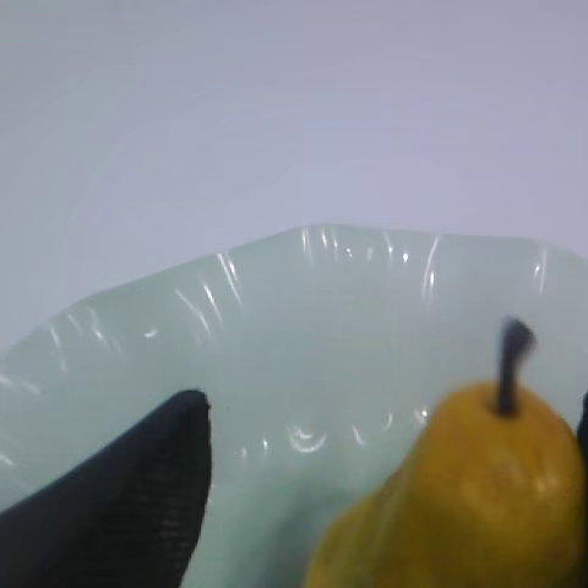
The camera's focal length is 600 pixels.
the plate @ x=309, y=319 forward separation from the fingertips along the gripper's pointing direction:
0.07m
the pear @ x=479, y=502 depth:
0.09m
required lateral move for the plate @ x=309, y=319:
Left
